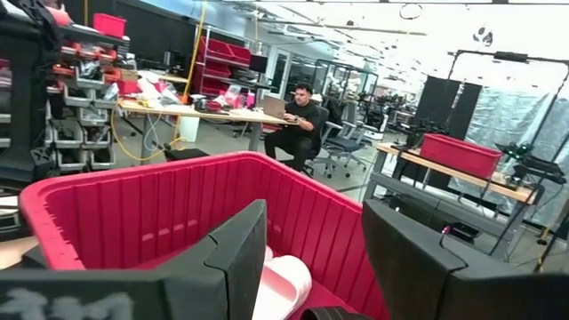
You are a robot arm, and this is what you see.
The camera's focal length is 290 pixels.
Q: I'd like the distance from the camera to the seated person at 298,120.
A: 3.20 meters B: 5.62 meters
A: A
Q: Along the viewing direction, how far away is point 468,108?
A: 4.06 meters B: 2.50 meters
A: A
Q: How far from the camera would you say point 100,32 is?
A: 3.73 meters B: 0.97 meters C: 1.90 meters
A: C
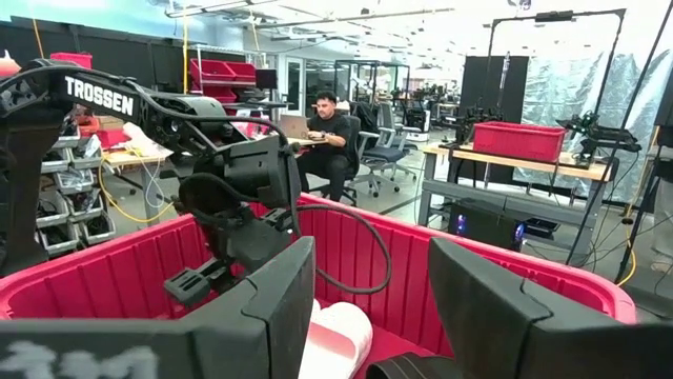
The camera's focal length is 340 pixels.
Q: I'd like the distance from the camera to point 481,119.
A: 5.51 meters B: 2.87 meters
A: B
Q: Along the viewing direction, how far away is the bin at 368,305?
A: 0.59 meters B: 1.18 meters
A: A
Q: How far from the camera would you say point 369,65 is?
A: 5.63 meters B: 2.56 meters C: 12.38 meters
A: A
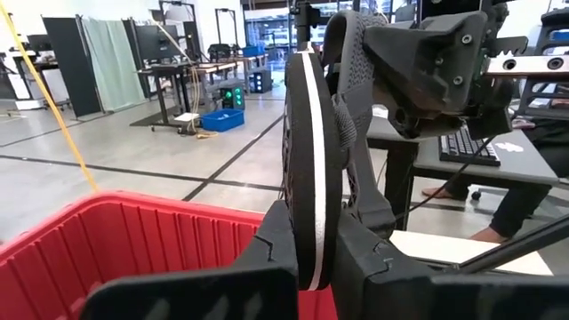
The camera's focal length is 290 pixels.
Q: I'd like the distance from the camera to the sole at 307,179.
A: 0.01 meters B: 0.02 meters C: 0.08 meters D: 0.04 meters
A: C
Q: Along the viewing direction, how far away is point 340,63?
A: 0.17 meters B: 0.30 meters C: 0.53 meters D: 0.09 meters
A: A
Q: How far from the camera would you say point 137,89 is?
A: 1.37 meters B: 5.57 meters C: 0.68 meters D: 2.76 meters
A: B
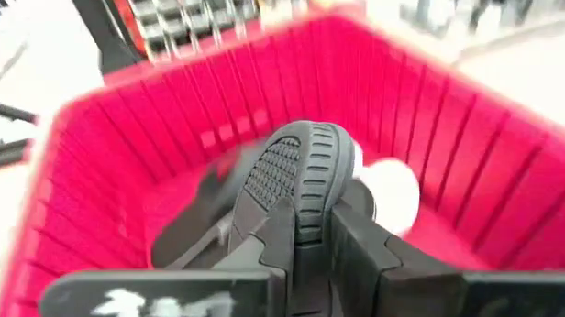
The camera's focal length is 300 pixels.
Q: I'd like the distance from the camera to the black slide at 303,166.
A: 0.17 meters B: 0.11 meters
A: B
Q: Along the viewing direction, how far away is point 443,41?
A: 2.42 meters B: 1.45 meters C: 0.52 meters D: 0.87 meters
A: A
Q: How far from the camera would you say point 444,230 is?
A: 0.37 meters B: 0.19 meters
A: A
